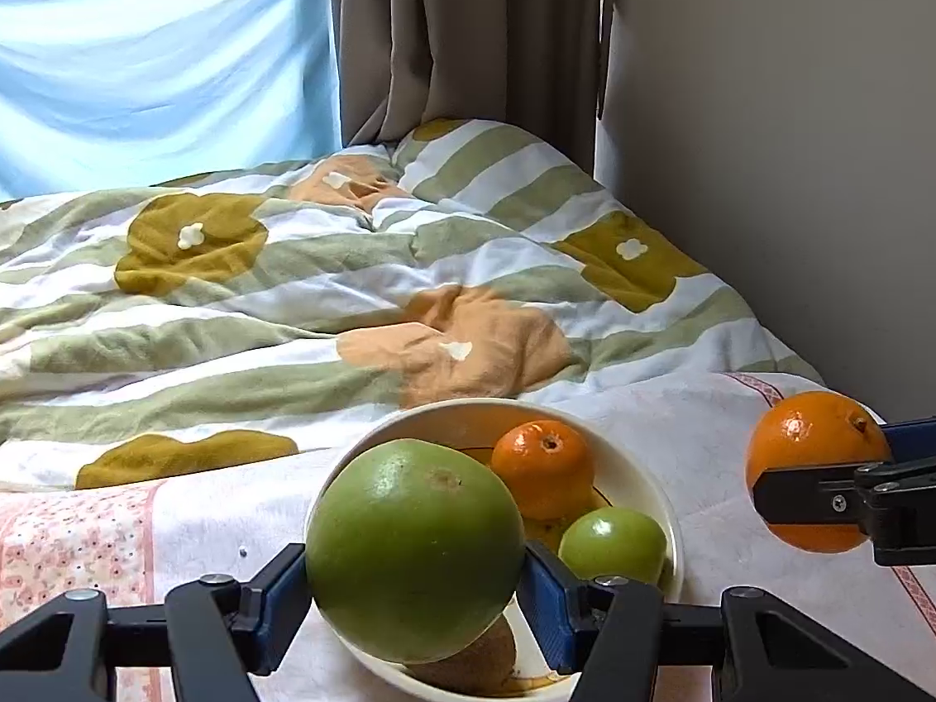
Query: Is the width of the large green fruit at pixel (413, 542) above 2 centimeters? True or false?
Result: true
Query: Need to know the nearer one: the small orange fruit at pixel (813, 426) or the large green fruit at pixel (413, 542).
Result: the large green fruit
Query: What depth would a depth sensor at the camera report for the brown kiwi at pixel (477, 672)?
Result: 24.9 centimeters
